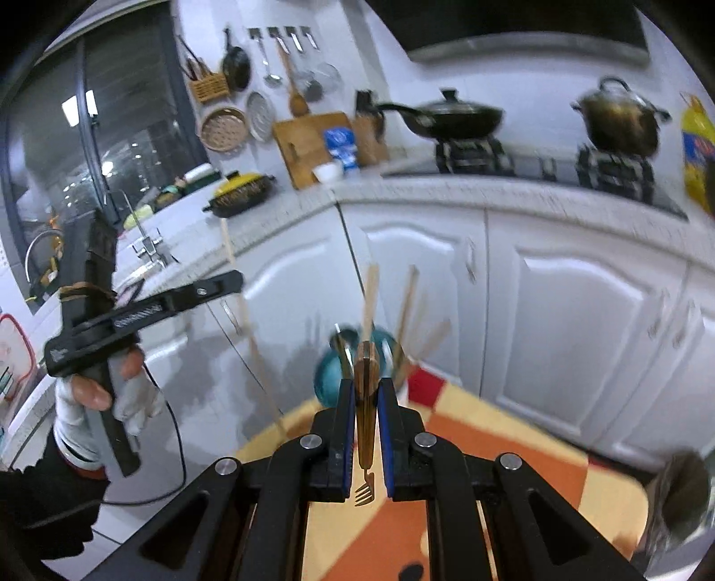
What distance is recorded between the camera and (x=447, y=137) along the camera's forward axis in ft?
2.030

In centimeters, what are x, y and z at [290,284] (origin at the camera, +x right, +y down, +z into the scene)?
(-19.5, -9.1, 75.2)

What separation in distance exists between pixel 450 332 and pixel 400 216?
360 mm

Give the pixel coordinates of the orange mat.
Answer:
(483, 452)

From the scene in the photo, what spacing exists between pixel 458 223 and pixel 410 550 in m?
0.591

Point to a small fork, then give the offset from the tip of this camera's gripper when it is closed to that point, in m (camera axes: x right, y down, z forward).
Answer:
(365, 429), offset (0.001, 0.016, -0.009)

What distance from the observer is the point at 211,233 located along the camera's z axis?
741 mm

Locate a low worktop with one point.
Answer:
(542, 468)

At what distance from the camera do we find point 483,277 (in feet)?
1.911

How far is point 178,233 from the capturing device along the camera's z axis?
90.1cm

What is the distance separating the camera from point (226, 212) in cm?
86.0

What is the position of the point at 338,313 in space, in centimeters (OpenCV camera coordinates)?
(-7.2, -1.1, 91.7)

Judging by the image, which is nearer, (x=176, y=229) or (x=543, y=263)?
(x=543, y=263)

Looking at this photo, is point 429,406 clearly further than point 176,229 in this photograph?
No

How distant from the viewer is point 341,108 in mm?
964

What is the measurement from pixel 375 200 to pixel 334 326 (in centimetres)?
43.5

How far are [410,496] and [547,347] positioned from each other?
2.108ft

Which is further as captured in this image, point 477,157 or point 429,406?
point 477,157

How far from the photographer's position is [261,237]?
0.623m

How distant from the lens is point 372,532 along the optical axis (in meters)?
0.269
